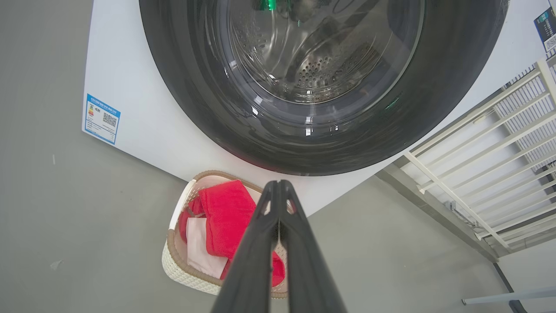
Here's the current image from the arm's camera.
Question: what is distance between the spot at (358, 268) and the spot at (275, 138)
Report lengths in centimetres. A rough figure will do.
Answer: ~66 cm.

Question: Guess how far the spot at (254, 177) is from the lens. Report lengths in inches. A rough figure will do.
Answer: ~21 in.

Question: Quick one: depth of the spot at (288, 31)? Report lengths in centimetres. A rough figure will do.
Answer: ~36 cm.

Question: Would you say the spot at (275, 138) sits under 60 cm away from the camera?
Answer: Yep.

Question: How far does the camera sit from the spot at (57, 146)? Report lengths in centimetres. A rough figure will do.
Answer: ~45 cm.

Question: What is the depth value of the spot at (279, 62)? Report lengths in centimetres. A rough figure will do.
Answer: ~39 cm.

